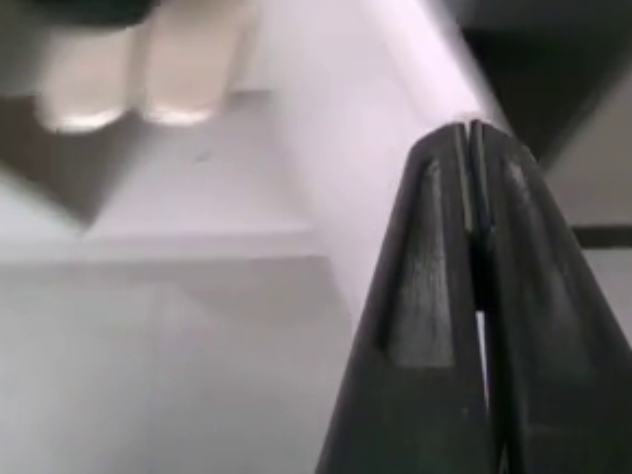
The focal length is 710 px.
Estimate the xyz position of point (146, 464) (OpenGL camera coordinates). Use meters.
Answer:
(-0.210, -0.286, -0.957)

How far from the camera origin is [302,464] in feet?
3.042

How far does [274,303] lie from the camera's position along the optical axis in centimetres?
97.0

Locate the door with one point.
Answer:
[378,125]

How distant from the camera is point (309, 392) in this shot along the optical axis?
951 mm

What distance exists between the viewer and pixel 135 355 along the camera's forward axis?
0.987 metres

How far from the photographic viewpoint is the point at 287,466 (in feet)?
3.052

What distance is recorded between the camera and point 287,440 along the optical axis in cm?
93.9

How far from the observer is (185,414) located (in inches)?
37.94

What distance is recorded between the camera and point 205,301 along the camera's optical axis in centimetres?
98.0

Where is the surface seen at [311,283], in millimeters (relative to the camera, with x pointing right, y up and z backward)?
(-3, -61, -969)
